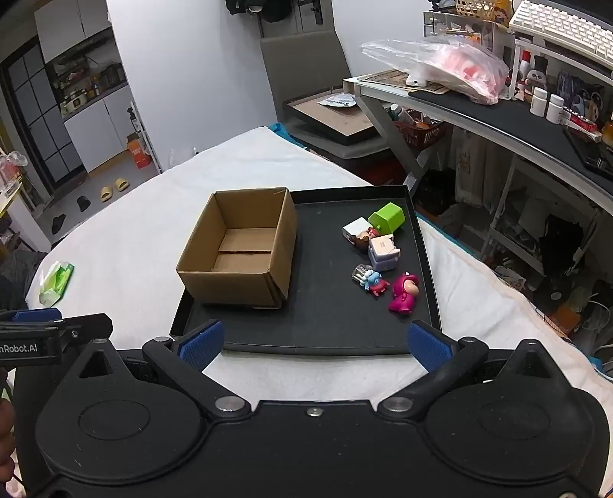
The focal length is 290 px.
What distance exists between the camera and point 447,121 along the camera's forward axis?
396mm

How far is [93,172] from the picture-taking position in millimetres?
2050

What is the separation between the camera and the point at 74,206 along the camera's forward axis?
1.749m

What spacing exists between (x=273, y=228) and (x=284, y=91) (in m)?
0.681

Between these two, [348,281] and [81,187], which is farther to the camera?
[81,187]

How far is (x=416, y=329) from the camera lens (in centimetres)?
11.5

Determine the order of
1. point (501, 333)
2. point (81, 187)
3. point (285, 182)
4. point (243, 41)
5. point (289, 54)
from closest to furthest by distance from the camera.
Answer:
1. point (501, 333)
2. point (285, 182)
3. point (289, 54)
4. point (243, 41)
5. point (81, 187)

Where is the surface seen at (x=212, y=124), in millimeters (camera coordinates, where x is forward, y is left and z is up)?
(1579, 643, 804)

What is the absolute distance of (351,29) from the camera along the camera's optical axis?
0.880 metres

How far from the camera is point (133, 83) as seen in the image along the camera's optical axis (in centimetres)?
114.1

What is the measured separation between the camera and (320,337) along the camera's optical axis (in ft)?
1.250

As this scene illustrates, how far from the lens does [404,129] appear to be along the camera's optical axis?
0.688 meters

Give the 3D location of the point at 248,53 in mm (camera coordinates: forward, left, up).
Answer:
(1414, 411, 1229)

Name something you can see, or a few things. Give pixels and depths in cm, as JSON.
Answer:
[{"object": "green block", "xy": [387, 217], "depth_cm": 45.5}, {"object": "lilac-and-white boxy toy", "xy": [383, 251], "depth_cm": 41.9}, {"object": "white block", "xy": [356, 228], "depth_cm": 48.7}, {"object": "black tray", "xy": [326, 347], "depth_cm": 36.6}]

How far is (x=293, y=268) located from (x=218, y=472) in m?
0.435

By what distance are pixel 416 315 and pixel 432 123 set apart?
2.142 feet

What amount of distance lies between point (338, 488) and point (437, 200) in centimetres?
89.1

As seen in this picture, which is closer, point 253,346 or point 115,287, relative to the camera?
point 253,346
